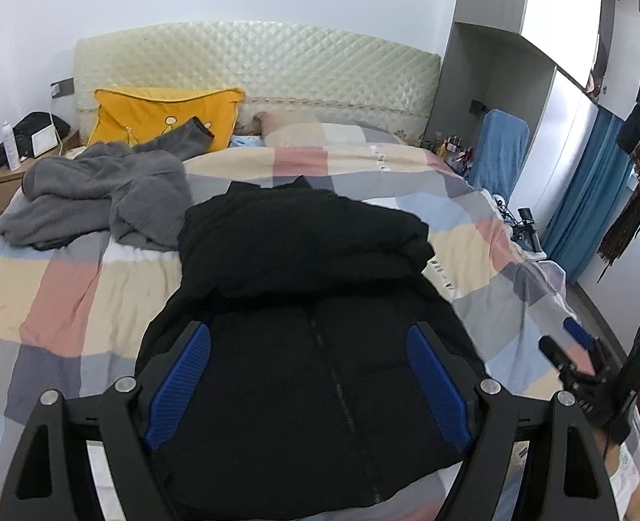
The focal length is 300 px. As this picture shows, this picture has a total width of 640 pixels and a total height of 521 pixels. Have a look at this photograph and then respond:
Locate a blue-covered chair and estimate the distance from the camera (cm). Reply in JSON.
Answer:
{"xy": [501, 155], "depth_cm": 113.5}

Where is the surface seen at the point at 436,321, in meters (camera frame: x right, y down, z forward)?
(0.217, 0.115, 0.515)

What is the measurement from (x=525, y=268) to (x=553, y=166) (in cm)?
114.1

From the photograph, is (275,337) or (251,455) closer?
(251,455)

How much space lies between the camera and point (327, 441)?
0.299 meters

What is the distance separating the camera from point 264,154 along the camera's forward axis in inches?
34.32

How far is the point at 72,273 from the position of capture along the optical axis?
0.475m

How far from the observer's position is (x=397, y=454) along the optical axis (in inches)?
11.24

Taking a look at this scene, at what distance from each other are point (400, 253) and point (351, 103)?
99.4cm

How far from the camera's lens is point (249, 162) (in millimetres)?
847

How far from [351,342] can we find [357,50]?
1.235m

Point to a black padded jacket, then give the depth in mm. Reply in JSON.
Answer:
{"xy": [311, 314], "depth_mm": 462}

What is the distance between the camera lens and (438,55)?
1.158m

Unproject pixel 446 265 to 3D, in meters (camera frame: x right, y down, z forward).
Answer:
(0.320, 0.015, 0.702)

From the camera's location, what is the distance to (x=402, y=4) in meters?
0.997

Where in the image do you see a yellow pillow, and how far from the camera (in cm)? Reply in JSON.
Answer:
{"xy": [162, 121], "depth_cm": 92.4}

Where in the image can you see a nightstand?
[16, 176]

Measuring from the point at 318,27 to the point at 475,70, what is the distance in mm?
919

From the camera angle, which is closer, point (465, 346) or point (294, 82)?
point (465, 346)

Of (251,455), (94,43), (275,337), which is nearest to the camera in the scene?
(251,455)

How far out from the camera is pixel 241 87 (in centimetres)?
106.1

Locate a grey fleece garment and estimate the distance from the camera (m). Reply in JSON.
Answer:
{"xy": [95, 198], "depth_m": 0.578}
